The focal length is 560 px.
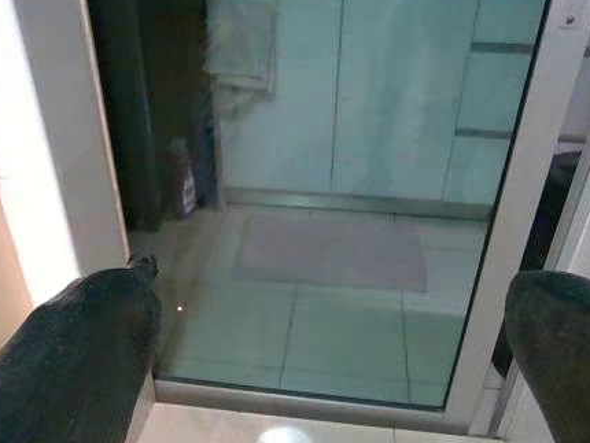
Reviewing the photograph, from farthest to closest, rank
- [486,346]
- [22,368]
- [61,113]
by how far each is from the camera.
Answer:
1. [486,346]
2. [61,113]
3. [22,368]

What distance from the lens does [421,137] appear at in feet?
2.58

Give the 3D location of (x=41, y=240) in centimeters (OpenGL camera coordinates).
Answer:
(-31.3, -2.4, -68.9)

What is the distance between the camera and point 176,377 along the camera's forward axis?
3.345 feet

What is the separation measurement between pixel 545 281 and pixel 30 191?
0.66 meters

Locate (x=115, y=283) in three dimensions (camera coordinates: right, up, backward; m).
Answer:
(-0.027, -0.009, -0.085)

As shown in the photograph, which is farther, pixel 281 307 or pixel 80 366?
pixel 281 307

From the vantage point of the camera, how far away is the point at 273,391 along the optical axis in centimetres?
98.9

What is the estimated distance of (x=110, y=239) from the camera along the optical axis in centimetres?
79.7

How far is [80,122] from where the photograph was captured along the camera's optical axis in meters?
0.69

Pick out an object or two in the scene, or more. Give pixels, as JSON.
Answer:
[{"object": "glass stand pale cabinets", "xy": [395, 85]}, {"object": "hanging towel", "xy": [239, 29]}]

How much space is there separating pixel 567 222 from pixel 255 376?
0.58 m

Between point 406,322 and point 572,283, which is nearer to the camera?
point 572,283

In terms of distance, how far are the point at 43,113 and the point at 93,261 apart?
0.752ft

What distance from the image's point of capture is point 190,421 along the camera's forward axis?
95.2 cm

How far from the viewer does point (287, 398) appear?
97.1 cm

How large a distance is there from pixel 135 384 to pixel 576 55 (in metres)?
0.66

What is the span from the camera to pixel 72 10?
2.117ft
